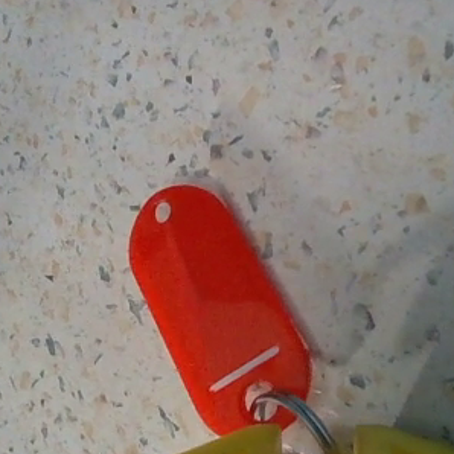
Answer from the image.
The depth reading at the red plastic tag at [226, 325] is 103 mm.
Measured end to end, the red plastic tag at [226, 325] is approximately 39 mm.
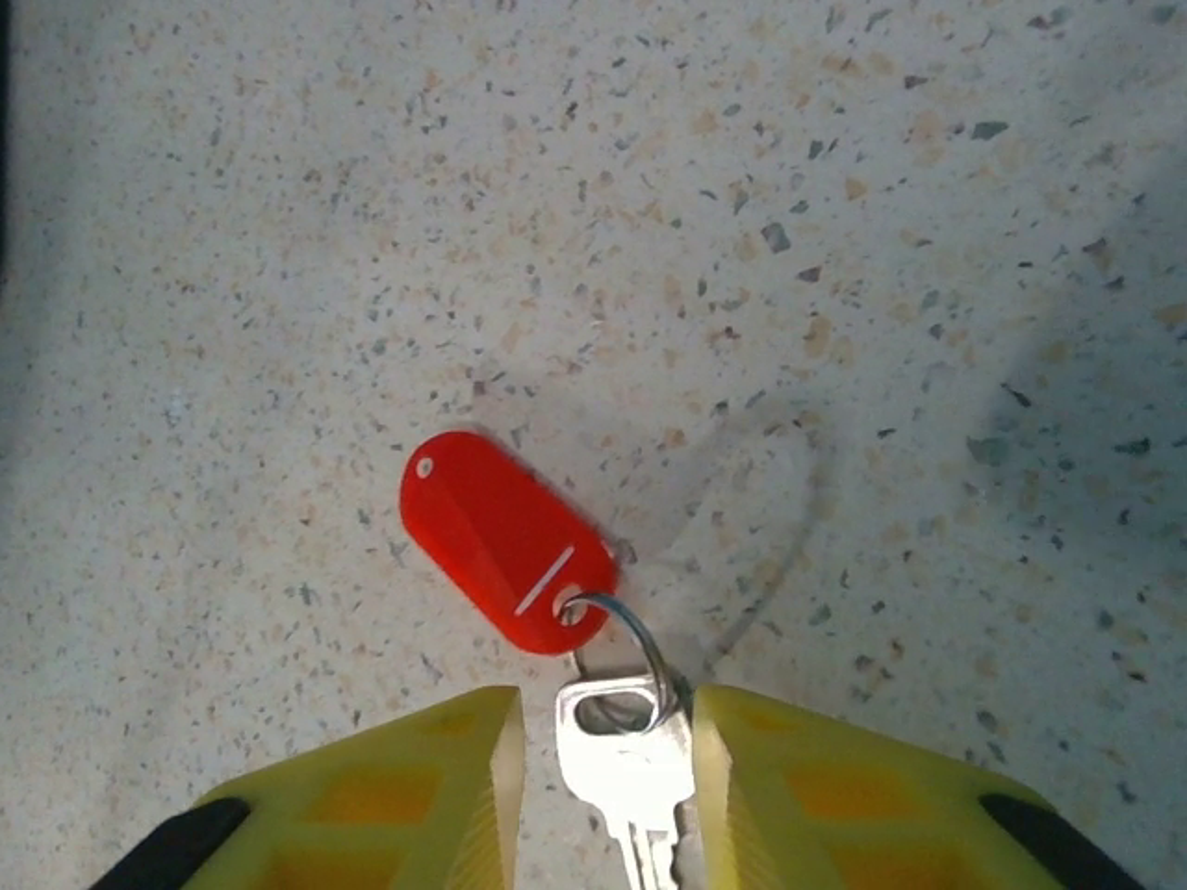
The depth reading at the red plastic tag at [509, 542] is 121 mm.
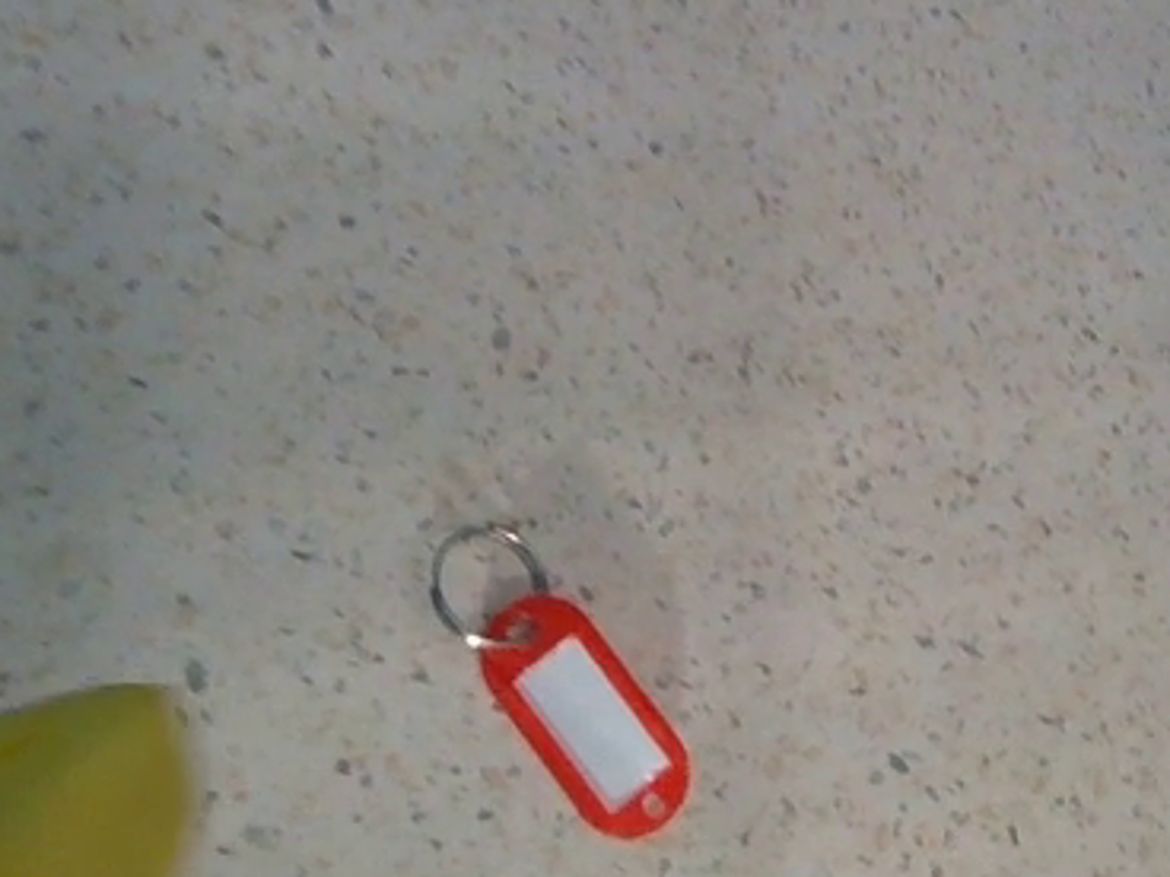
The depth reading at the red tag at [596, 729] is 227 mm.
